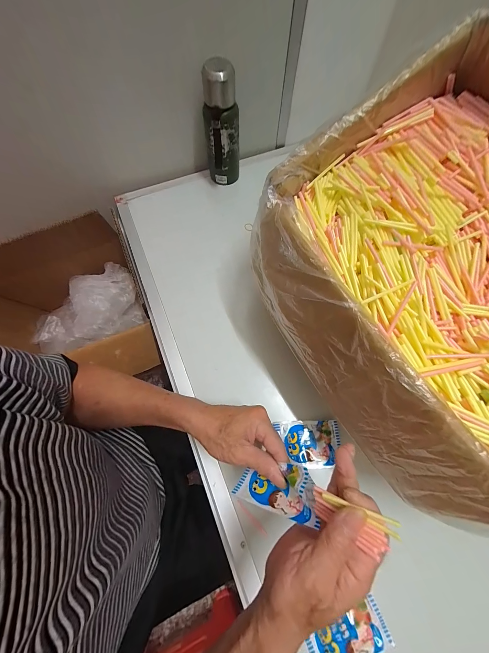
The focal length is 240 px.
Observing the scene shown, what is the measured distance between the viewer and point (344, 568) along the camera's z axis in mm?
194

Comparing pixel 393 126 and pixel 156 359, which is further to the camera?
pixel 156 359

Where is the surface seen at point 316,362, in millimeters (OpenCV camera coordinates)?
(88, 44, 289)

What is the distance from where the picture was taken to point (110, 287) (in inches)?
26.29

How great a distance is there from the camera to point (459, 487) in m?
0.198

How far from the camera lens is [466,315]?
0.234 metres

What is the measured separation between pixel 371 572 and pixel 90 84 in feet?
1.450

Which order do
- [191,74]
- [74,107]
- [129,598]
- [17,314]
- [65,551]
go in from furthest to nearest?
[17,314], [191,74], [129,598], [74,107], [65,551]

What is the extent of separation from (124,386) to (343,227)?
34.8 cm

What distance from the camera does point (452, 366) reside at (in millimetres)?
219

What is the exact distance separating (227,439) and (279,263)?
0.696 feet

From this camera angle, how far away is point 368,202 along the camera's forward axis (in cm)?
26.8

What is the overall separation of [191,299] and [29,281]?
0.484 metres

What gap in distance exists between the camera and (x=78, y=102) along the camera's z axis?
0.218 m

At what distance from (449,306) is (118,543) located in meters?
0.414

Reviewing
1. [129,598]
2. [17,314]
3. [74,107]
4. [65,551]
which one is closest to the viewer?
[65,551]

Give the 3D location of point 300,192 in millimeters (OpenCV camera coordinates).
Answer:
(69, -164, 291)

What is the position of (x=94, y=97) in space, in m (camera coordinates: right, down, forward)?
(-0.130, -0.197, 0.205)

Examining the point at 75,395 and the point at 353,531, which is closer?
the point at 353,531

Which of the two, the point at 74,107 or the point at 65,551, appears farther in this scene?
the point at 74,107

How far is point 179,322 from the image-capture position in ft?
2.068

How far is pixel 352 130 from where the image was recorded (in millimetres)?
271

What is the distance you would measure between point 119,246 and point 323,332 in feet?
2.048
